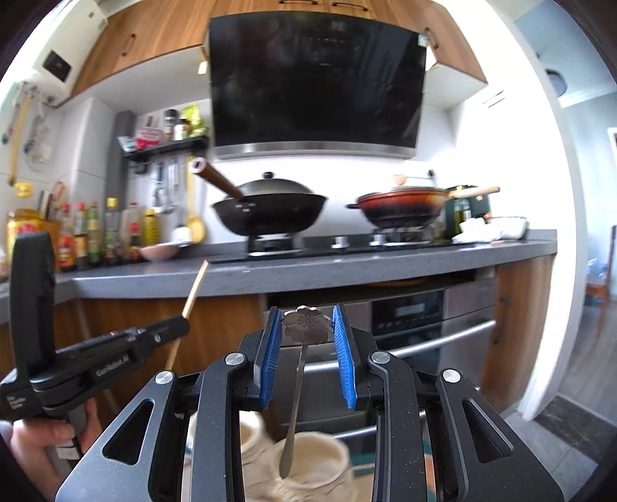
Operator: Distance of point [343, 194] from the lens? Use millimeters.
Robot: 996
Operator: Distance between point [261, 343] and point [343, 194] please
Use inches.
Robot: 38.1
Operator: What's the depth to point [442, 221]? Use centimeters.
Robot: 93.3
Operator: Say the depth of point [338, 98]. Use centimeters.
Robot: 79.2
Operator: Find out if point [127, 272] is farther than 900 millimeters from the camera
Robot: no
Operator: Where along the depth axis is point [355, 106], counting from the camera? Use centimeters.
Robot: 81.8
